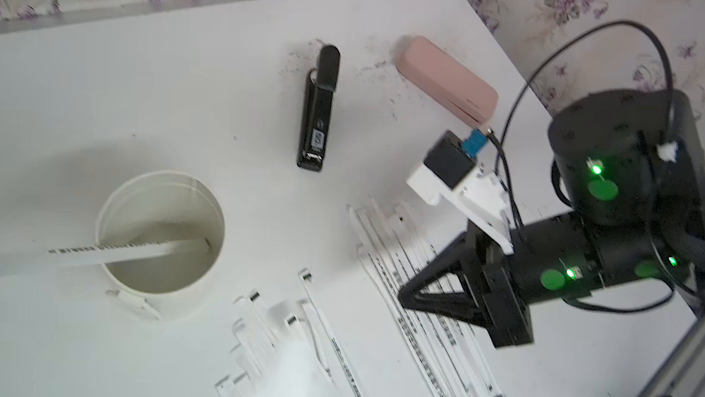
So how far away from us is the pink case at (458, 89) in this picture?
The pink case at (458, 89) sits about 61.8 cm away.
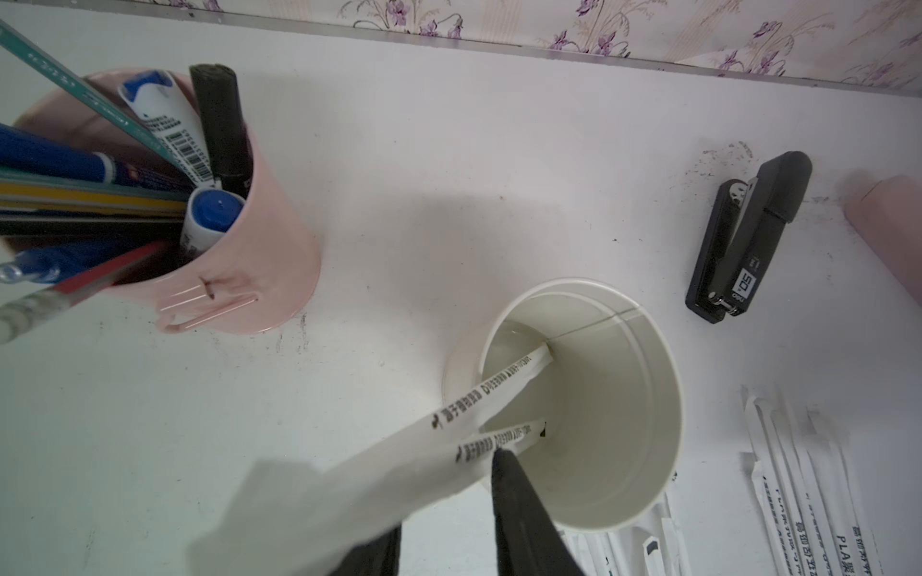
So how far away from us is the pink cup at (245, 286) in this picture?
The pink cup at (245, 286) sits about 15.9 cm away.
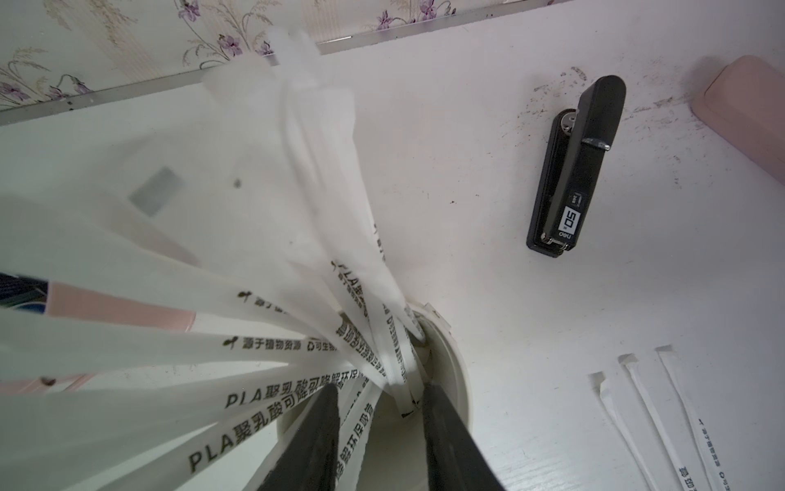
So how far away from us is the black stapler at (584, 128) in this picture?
The black stapler at (584, 128) sits about 23.7 cm away.
